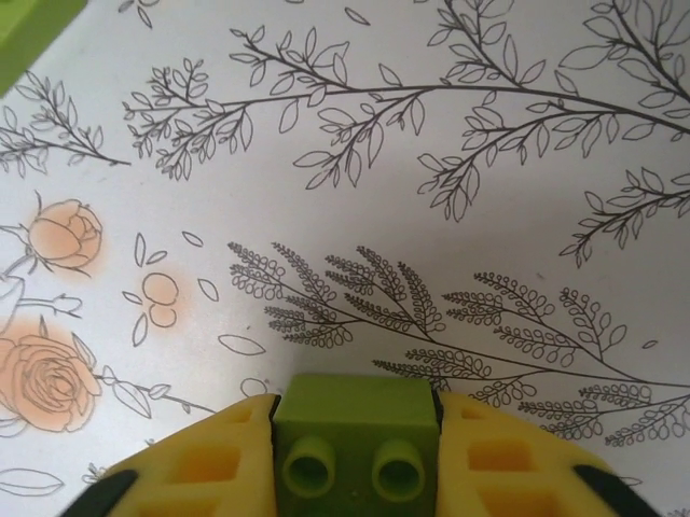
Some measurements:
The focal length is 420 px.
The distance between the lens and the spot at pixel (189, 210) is 9 centimetres.
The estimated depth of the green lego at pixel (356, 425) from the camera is 8 centimetres.
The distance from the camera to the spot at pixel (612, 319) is 9 centimetres.
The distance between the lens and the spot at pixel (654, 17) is 8 centimetres.
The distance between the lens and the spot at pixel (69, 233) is 10 centimetres.
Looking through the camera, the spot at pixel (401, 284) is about 9 centimetres away.
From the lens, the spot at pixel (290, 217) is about 9 centimetres away.
